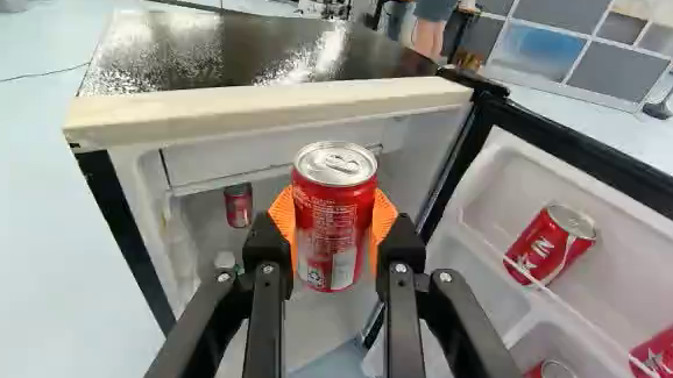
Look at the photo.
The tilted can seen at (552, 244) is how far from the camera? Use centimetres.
30.9 centimetres.
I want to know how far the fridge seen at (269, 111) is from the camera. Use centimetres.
26.5 centimetres or so.
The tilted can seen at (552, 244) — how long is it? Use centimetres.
It comes to about 10.7 centimetres.
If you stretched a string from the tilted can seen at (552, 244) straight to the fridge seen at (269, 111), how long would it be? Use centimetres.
I get 33.7 centimetres.
